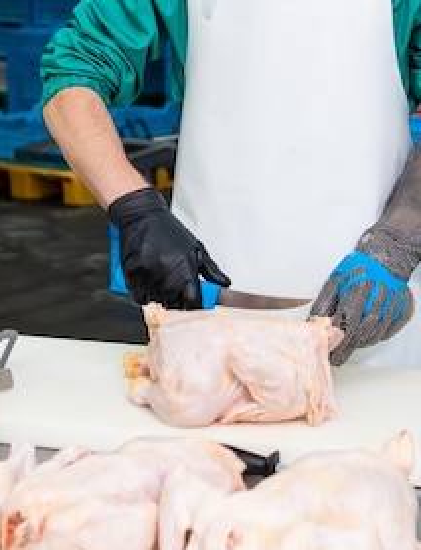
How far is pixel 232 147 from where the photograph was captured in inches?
104

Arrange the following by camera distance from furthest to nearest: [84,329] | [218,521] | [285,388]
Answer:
[84,329], [285,388], [218,521]

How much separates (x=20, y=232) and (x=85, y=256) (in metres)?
0.67

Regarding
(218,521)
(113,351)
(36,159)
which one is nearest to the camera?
(218,521)

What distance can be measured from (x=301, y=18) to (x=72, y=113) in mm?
417

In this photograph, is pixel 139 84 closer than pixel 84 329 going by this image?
Yes

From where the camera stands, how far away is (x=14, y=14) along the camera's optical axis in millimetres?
10113

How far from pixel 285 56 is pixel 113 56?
0.29 m

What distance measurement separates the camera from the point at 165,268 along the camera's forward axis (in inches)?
86.6

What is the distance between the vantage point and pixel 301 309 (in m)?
2.69

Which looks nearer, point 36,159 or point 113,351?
point 113,351

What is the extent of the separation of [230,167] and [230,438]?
796mm

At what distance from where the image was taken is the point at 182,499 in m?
1.59

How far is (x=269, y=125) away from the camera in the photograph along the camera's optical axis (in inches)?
102

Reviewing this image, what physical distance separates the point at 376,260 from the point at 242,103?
0.52m

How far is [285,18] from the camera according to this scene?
252cm

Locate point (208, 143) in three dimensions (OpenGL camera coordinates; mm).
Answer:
(-4, 231, -2660)

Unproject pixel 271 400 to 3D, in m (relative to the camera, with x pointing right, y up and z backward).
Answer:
(0.08, -0.16, -1.97)

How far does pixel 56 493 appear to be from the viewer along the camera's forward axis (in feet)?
5.33

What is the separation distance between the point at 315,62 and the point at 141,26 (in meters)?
0.32

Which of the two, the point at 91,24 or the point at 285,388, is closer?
the point at 285,388

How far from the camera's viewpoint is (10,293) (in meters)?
6.98

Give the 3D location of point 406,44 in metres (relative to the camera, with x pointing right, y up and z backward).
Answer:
(0.34, 0.40, -2.60)
